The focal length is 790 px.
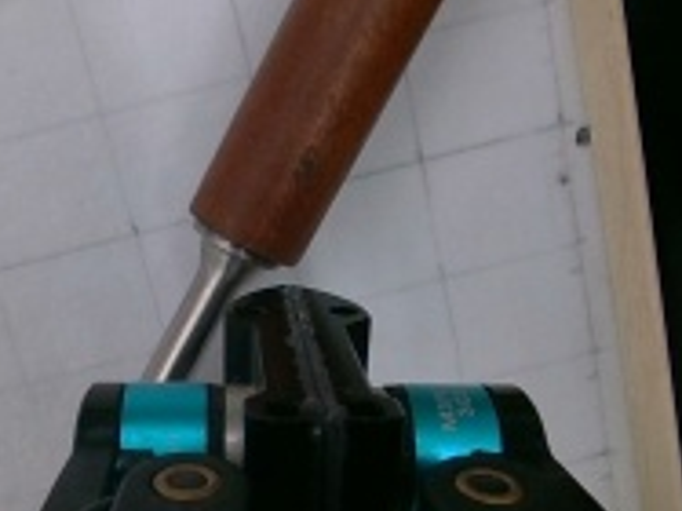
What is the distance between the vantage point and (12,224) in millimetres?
120

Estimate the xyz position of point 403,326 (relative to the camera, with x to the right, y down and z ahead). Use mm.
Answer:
(10, 12, 137)

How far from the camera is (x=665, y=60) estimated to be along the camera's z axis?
273mm

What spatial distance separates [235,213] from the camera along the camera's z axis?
0.340ft

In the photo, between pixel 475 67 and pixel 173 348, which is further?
pixel 475 67

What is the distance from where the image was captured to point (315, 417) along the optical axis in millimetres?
69

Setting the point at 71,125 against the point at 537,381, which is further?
the point at 537,381

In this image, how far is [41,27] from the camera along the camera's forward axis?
0.117m

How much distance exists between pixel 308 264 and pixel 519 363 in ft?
0.136

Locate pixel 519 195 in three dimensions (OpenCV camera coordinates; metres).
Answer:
(0.029, -0.010, 0.138)

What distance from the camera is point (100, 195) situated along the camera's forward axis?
0.123 meters

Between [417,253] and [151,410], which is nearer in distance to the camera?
[151,410]

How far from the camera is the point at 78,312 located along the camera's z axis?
125 mm

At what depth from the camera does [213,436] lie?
7.3 centimetres

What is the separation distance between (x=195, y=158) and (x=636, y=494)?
10.0 centimetres

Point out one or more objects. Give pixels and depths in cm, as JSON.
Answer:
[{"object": "brown-handled utensil", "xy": [348, 52], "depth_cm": 10.5}]

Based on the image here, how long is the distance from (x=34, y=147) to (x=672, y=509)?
5.53 inches

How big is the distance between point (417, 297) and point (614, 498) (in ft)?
0.178
